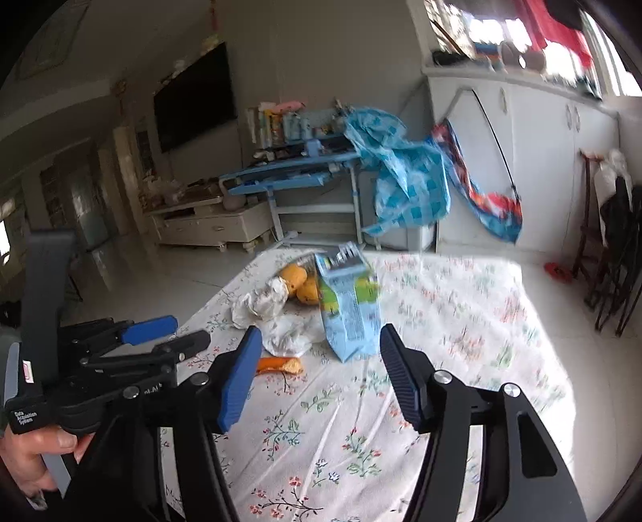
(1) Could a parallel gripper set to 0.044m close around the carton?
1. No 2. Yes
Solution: 1
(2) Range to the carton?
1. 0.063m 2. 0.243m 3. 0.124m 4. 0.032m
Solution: 2
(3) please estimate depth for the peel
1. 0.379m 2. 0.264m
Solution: 2
